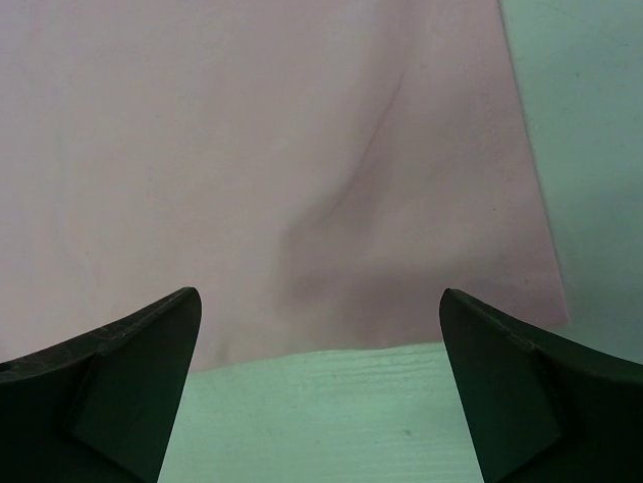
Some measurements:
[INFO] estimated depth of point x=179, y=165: 10 in
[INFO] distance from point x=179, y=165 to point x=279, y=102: 3 in
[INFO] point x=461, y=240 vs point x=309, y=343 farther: point x=309, y=343
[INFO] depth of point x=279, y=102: 8 in
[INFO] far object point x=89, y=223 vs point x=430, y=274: point x=89, y=223
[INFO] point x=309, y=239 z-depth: 8 in
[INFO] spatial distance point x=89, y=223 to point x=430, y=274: 9 in
